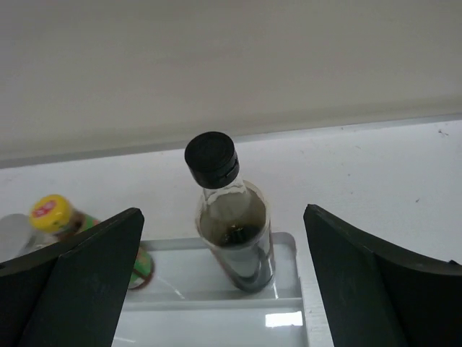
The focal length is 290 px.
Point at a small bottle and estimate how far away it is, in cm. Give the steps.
Position in the image: (233, 225)
Opposite edges: (196, 218), (266, 206)
Size in the image = √((266 - 196)² + (218 - 206)²) = 71 px
True size ≈ 5.3 cm
Distance = focal length · true size / size in the image = 290 · 5.3 / 71 = 21.6 cm
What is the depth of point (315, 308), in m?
0.334
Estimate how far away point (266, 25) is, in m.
0.349
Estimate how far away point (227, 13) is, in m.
0.336
